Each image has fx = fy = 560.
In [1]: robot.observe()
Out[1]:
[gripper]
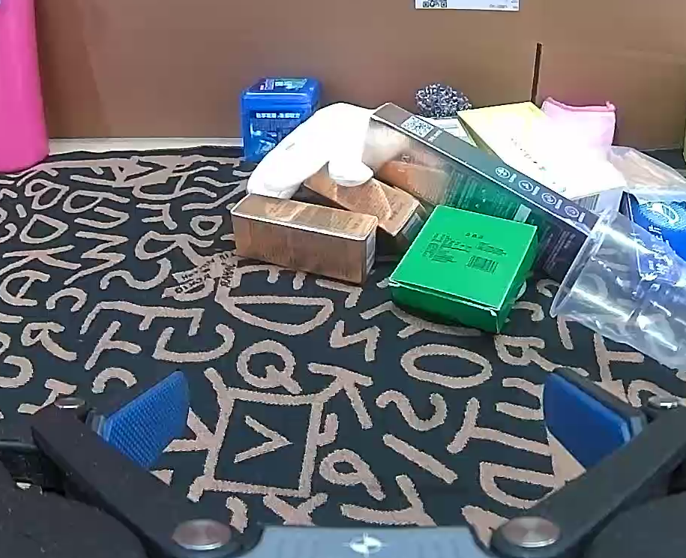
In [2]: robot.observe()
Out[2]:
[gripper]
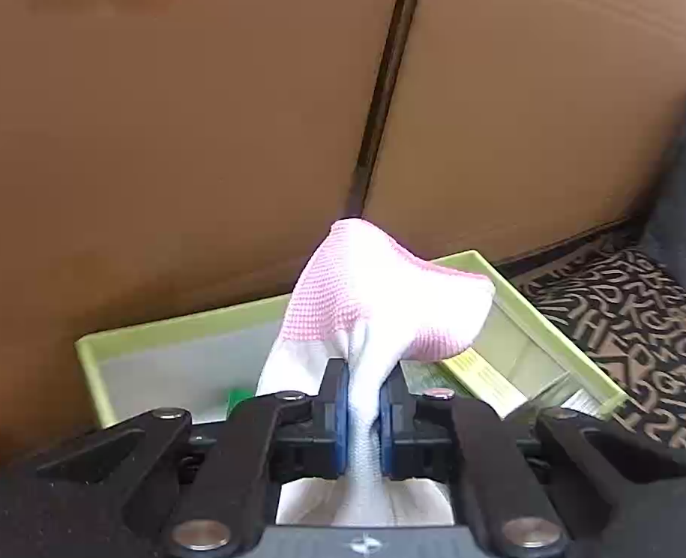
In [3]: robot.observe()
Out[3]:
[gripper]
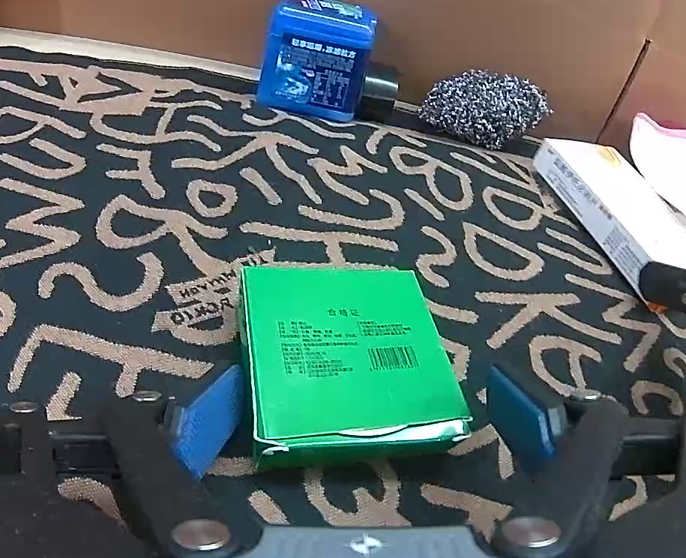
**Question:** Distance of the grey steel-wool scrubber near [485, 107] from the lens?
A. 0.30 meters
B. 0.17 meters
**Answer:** A

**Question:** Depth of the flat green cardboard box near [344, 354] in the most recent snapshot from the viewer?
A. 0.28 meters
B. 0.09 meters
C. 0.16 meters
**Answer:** C

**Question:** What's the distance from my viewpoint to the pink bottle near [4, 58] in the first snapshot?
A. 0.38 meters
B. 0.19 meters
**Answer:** A

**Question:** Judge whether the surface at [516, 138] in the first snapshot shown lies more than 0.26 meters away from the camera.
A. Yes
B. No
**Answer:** A

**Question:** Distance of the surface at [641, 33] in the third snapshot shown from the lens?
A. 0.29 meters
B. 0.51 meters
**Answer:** A

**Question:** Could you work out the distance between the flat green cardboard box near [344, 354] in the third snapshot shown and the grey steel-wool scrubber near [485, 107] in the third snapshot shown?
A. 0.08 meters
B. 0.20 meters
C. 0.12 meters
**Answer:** B

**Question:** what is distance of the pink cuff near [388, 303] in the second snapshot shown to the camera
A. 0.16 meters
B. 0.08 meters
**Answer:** A

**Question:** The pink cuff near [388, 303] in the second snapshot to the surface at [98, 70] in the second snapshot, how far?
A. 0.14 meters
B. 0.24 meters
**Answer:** A

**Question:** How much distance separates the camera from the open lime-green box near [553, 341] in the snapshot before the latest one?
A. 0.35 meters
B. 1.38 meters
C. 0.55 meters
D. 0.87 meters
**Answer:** A

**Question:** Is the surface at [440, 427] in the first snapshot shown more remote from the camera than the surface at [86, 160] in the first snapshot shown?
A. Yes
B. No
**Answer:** B

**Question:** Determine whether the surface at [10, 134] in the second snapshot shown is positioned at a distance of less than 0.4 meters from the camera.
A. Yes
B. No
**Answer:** A

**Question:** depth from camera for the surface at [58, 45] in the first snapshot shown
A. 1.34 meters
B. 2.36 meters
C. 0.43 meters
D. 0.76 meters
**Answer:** C

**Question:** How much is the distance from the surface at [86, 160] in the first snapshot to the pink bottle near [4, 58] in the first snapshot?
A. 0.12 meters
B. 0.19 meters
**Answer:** A

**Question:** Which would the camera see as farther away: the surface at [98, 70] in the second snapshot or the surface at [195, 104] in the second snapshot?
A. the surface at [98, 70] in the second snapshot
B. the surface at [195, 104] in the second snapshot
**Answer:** B

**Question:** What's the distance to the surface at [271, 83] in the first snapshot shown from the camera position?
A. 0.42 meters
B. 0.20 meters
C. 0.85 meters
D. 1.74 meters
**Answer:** A

